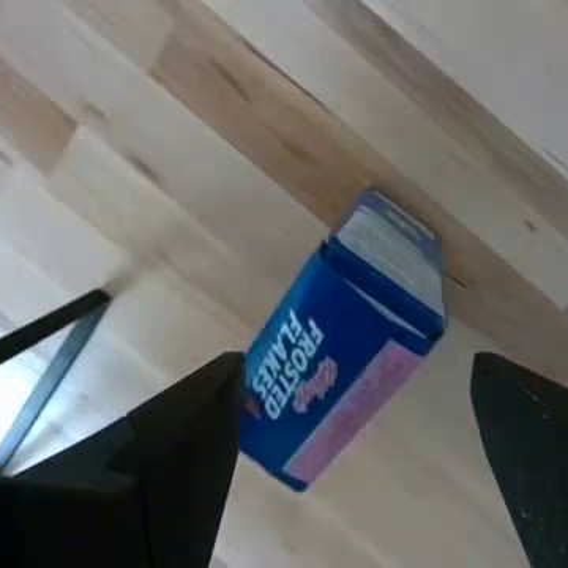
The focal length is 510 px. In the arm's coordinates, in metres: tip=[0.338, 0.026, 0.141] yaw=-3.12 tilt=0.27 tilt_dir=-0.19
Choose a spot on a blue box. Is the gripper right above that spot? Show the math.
Blue box: pixel (352, 332)
Where the gripper would land: (383, 335)
Offset right in the image ≈ -0.008 m
Offset up in the image ≈ 0.000 m
Image right, in the arm's axes = (cos(yaw), sin(yaw)) = (cos(-3.12), sin(-3.12)) = (-1.000, -0.022)
Image up, in the arm's axes = (-sin(yaw), cos(yaw)) = (0.022, -1.000)
Move = offset right * image right + offset up * image up = -0.008 * (-1.000, -0.022) + 0.000 * (0.022, -1.000) = (0.008, 0.000) m
New position = tip + move = (0.338, 0.026) + (0.008, 0.000) = (0.346, 0.026) m
Length of the move = sqrt(0.008^2 + 0.000^2) = 0.008 m
Lined up (within 0.02 m)? 0.008 < 0.02, so yes
